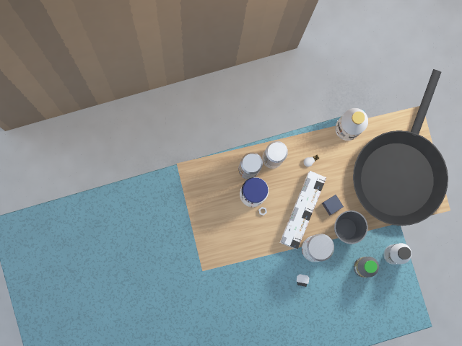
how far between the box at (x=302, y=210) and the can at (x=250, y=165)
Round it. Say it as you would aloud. Twenty centimetres.
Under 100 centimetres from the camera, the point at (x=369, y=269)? Nope.
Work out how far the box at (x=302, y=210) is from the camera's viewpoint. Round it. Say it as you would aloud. Two hundred forty-three centimetres.
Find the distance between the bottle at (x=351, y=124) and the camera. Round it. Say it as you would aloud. Two hundred thirty-five centimetres.
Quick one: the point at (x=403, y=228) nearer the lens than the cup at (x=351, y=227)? Nope.
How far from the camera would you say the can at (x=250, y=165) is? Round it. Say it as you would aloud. Two hundred thirty-four centimetres.
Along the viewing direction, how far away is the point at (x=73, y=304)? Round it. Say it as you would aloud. Two hundred forty-two centimetres.
